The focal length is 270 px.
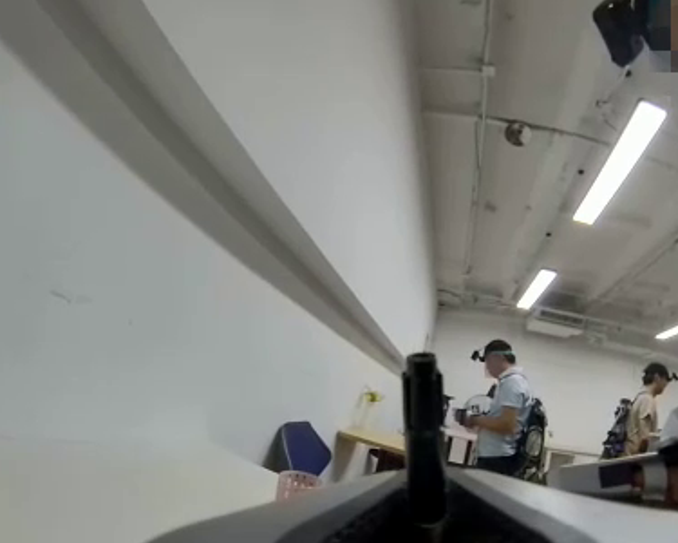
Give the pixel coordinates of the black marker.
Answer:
(423, 422)

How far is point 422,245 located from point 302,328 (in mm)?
1809

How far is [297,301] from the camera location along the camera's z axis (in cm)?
120.8

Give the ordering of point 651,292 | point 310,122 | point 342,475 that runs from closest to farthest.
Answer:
point 310,122 < point 342,475 < point 651,292

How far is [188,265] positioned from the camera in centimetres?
73.8

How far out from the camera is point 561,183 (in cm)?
196.2

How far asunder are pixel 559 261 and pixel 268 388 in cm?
373.7

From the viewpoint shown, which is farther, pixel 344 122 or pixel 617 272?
pixel 617 272

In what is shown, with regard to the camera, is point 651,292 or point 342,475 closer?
point 342,475

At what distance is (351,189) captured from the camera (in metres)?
1.184

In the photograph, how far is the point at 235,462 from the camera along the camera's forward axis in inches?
24.94

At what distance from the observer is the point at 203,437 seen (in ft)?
2.443

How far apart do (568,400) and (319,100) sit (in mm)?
5096

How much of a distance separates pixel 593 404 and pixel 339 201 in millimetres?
5099

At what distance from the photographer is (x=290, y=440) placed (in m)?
1.054

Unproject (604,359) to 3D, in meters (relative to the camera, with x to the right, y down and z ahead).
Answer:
(4.567, 1.313, 3.111)

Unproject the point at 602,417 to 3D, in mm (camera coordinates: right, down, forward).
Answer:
(4307, 2252, 2678)

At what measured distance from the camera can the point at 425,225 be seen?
2.742 metres
